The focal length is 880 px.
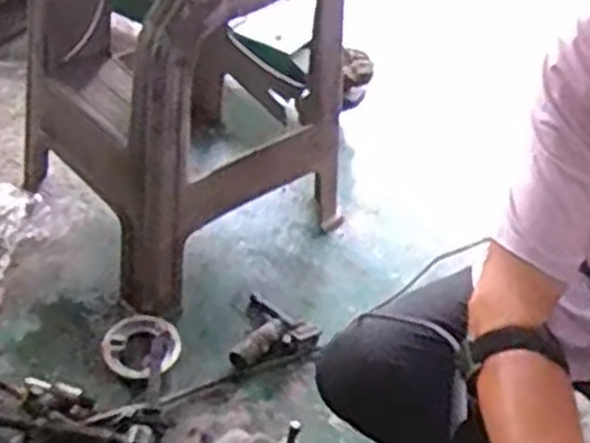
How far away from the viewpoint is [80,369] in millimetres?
1354

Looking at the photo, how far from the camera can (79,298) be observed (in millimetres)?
1419

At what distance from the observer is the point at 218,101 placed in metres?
1.799

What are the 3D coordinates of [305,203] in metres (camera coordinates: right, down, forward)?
(0.020, -0.036, 1.673)

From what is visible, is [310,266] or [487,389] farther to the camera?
[310,266]

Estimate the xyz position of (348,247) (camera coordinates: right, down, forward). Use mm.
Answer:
(97, 46, 1626)

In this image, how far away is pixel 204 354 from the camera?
4.518 ft

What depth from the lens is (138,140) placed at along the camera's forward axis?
1.247m

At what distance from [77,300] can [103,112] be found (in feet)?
1.000

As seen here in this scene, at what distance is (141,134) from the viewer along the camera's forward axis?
1239 millimetres

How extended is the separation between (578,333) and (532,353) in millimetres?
386

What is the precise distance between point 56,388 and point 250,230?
1.503ft

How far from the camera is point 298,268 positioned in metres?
1.581

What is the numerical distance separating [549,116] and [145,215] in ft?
2.436

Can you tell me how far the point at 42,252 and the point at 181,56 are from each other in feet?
1.689

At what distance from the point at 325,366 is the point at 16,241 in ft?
2.303

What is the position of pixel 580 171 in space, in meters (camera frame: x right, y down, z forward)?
(0.237, -0.043, 0.733)

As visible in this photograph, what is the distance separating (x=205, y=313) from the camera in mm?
1469

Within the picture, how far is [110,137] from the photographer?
139.2 centimetres
